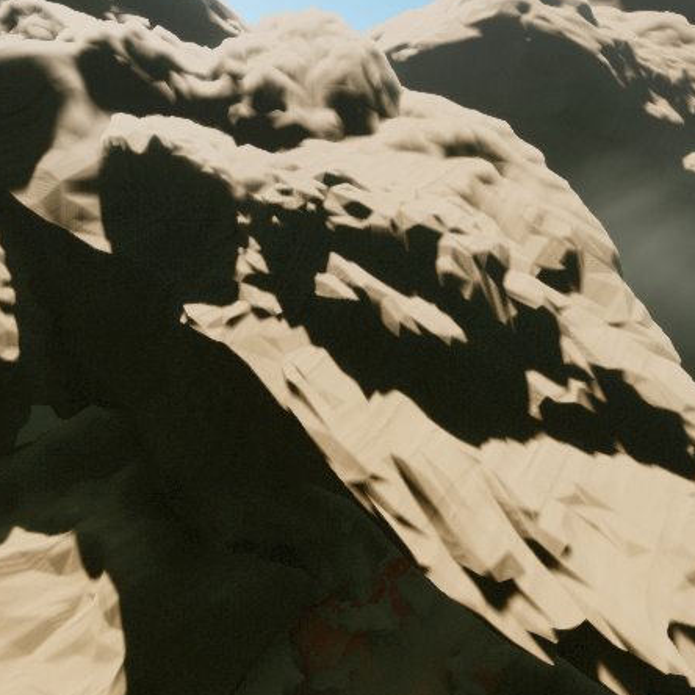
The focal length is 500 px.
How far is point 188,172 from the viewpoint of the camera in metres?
20.0

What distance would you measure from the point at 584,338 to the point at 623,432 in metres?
3.37

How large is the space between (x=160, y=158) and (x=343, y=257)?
28.3ft

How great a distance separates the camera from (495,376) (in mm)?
17278

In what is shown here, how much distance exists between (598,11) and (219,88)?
73732 millimetres

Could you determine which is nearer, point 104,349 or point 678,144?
point 104,349

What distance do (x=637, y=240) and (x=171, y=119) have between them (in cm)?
5385

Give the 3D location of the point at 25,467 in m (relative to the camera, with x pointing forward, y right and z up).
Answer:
(17.14, -11.11, -4.10)

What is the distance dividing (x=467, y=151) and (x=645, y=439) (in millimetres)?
14581

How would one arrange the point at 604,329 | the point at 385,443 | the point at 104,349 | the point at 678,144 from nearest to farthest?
the point at 385,443 < the point at 604,329 < the point at 104,349 < the point at 678,144

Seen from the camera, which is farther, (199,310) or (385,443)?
(199,310)

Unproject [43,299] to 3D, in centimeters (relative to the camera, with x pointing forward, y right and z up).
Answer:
(1949, -1209, 192)

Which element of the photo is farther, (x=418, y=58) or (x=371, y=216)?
(x=418, y=58)

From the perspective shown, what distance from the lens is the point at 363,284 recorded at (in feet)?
56.4

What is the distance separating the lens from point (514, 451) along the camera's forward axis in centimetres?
1572

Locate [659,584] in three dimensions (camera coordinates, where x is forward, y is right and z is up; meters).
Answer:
(13.60, 8.17, -6.19)

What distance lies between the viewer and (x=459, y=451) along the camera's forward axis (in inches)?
594

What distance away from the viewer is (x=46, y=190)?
62.7 ft

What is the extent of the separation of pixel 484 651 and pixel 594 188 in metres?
51.6

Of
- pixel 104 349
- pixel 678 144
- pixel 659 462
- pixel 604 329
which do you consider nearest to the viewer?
pixel 659 462

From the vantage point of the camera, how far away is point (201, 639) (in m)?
17.7

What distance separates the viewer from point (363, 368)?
17.1 metres

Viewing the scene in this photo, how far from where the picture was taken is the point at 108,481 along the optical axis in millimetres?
18370
